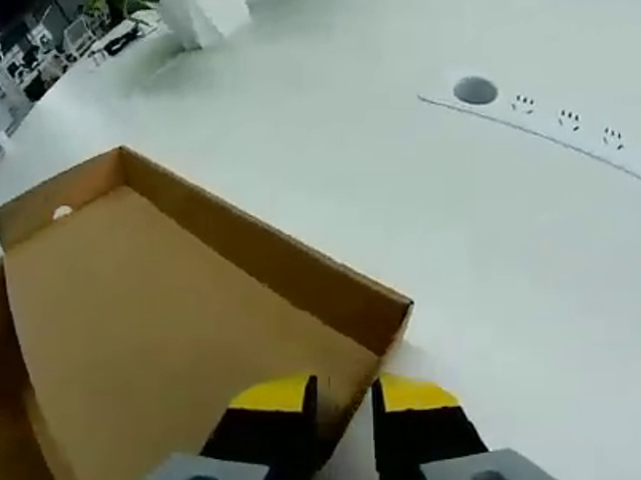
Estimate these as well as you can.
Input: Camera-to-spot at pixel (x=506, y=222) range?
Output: 18.8 cm
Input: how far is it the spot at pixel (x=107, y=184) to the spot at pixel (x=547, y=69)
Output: 44.6 cm
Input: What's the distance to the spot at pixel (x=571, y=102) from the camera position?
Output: 21.5 cm
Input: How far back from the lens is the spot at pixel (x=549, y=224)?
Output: 17.8 cm
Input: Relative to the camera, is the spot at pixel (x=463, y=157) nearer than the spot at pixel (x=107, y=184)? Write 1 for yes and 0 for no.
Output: 1
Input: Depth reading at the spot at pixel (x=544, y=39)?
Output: 26.7 cm
